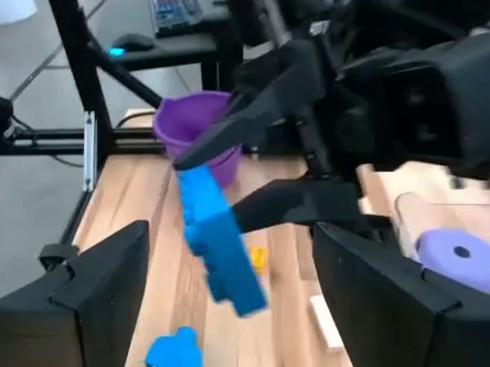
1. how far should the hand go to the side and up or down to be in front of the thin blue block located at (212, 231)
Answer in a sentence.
Slide 0.7 centimeters left and 0.7 centimeters up.
